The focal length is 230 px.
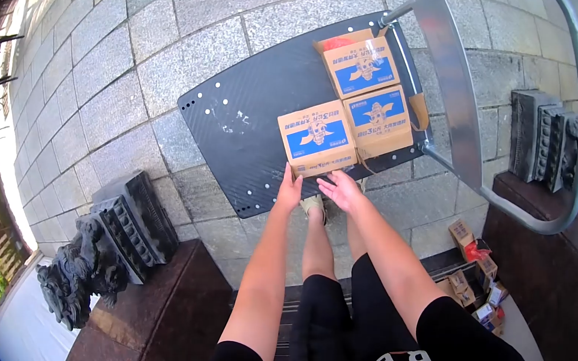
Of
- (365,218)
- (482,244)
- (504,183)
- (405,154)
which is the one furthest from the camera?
(482,244)

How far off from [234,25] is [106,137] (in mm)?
961

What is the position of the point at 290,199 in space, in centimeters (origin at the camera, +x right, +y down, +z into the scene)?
(0.3, 4.8, 57.4)

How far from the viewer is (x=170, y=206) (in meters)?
1.191

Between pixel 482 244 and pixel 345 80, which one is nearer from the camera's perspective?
pixel 345 80

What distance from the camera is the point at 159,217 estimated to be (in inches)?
44.86

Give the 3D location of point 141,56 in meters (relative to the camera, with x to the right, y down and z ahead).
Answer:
(-0.754, -0.615, 0.846)

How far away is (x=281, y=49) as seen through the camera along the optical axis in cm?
66.3

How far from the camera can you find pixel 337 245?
3.993ft

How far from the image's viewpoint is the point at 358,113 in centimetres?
64.3

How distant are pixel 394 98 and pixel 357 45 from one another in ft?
0.647

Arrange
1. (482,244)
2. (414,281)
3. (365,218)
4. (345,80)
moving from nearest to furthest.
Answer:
(414,281) < (365,218) < (345,80) < (482,244)

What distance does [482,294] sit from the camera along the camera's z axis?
3.286 ft

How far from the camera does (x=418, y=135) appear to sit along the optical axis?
2.422 feet

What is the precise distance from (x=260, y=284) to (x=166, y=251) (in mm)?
991

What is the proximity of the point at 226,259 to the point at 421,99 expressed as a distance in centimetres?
133.5

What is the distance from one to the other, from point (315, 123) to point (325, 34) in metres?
0.313

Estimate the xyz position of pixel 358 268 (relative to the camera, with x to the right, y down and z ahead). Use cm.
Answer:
(21.3, 27.3, 64.6)

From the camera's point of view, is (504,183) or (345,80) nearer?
(345,80)

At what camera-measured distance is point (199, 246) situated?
1238 millimetres

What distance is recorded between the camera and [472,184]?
0.443 m

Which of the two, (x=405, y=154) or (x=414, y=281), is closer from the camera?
(x=414, y=281)

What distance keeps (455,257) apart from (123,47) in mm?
2328
